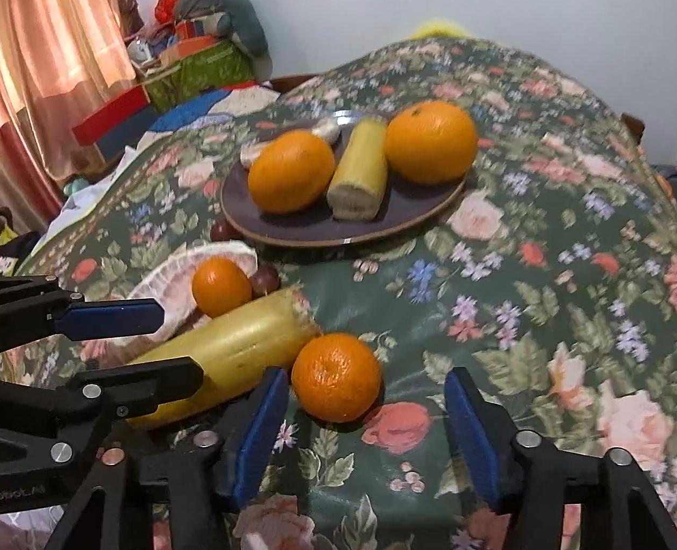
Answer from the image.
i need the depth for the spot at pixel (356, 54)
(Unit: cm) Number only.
130.3
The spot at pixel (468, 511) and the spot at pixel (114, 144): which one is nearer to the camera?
spot at pixel (468, 511)
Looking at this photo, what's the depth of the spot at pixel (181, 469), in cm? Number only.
6.2
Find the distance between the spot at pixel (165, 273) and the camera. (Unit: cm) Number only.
18.6
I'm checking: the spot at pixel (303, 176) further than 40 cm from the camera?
Nope.
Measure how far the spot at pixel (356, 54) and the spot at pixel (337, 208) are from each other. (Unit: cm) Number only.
147.2
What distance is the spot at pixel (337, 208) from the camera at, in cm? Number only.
21.6
